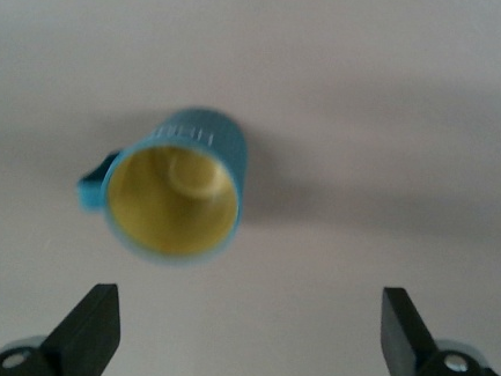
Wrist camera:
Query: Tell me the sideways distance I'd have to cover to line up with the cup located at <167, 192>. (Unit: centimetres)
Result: 7.9 cm left.
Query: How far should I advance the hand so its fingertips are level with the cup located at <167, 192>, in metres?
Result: 0.190 m.
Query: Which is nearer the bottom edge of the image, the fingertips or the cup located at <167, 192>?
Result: The fingertips.
